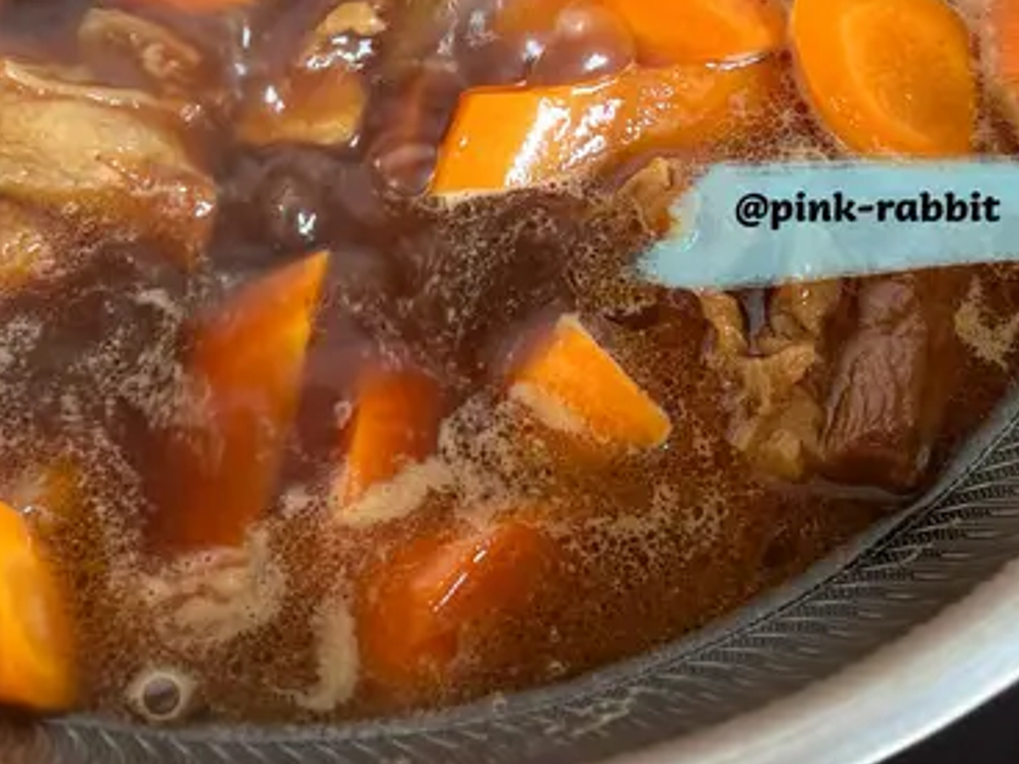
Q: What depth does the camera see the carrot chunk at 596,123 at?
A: 44.9 centimeters
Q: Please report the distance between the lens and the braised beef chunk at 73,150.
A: 43.5 centimeters
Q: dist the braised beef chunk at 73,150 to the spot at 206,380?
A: 4.3 centimeters
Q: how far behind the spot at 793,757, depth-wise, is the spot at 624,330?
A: 7.8 centimeters
